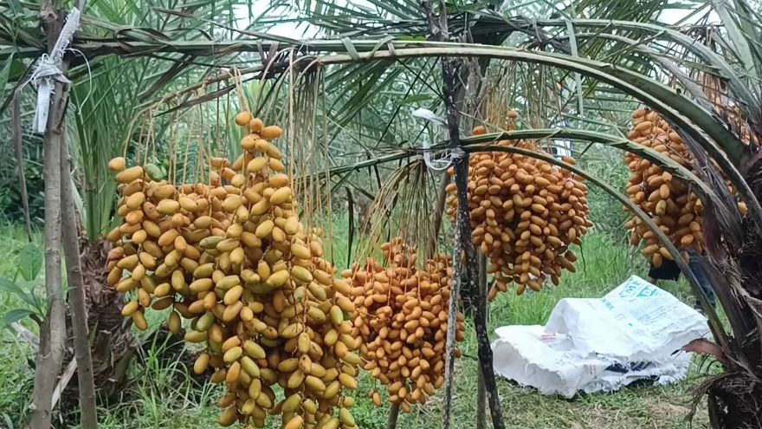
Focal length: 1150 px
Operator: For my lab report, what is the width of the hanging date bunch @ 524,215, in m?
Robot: 0.289 meters
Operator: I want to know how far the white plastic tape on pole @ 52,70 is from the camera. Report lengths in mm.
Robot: 2112 millimeters
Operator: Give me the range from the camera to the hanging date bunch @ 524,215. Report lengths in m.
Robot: 2.726 meters
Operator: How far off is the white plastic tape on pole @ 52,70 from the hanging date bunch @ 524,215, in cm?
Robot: 115.7 centimeters
